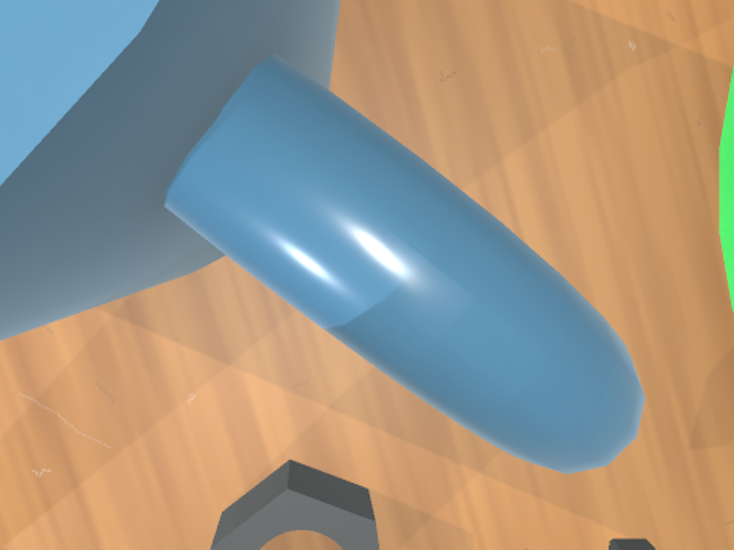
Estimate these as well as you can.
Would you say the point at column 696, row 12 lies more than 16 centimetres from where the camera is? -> no
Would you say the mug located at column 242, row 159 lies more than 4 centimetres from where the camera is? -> no
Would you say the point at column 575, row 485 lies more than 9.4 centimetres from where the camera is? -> yes
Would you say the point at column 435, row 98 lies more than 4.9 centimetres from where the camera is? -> yes
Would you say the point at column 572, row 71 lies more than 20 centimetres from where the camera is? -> no
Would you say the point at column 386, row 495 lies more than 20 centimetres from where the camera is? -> no
